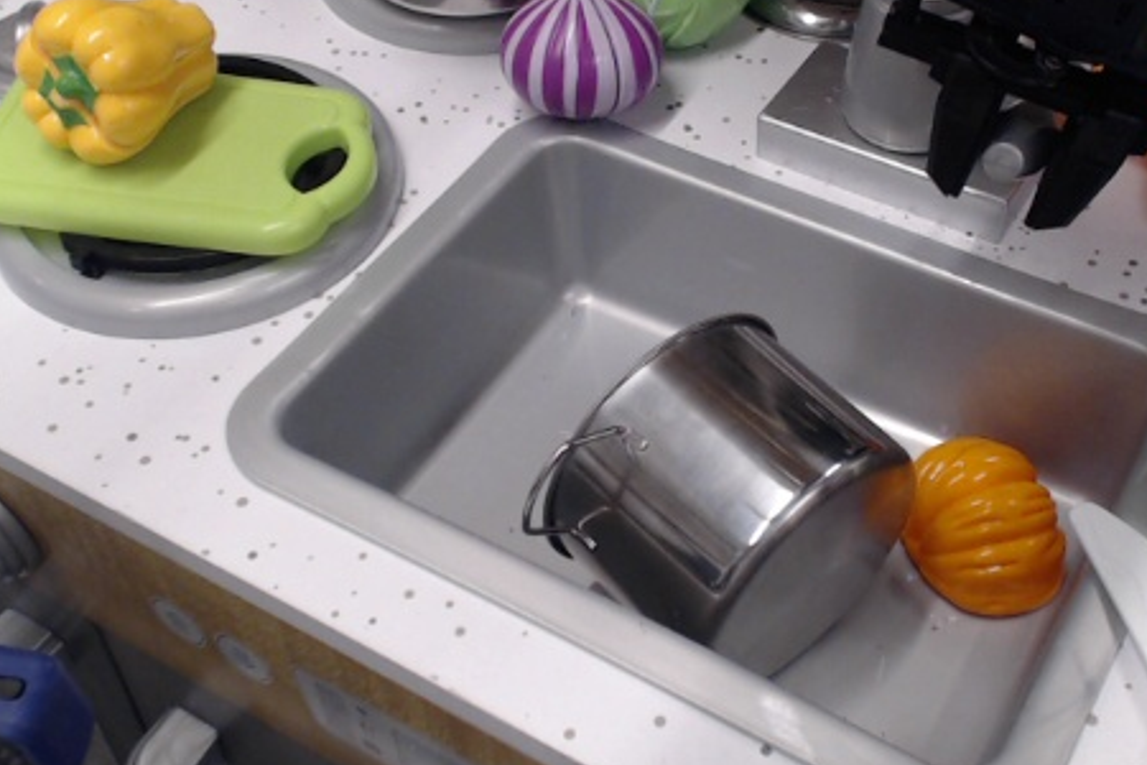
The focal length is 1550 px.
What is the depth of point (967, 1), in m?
0.42
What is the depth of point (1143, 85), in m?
0.42
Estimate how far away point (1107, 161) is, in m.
0.43
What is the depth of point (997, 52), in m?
0.43
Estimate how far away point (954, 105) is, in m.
0.44
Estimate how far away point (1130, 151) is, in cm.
42.8
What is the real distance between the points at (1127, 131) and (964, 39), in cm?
5.1
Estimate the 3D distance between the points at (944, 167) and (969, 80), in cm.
3.5
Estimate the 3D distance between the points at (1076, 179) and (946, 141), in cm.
3.8
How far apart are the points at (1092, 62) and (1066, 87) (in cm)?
1.9
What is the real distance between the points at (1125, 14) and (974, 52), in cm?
4.3
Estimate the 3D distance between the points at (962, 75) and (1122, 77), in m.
0.05
